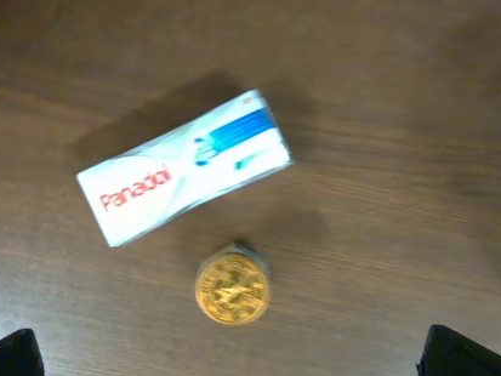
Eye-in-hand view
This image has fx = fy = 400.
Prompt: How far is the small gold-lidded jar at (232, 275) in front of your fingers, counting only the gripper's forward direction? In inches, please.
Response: About 4.2 inches.

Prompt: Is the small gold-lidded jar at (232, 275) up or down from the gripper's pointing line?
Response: Down.

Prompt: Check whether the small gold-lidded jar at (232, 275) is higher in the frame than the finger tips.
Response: Yes.

